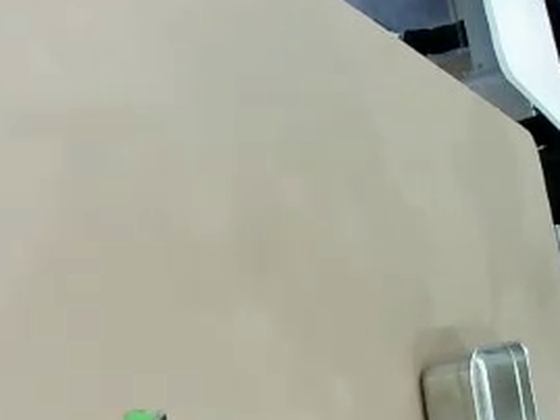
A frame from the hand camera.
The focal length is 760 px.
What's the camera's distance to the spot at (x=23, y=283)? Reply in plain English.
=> The z-distance from the camera to the spot at (x=23, y=283) is 34.4 cm.
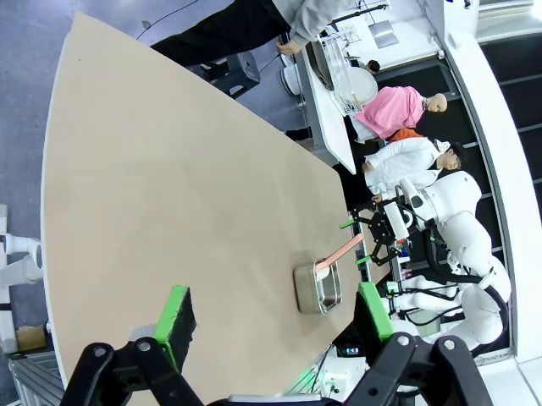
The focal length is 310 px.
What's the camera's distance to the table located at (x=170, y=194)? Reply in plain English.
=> The z-distance from the camera to the table located at (x=170, y=194) is 40.1 cm.
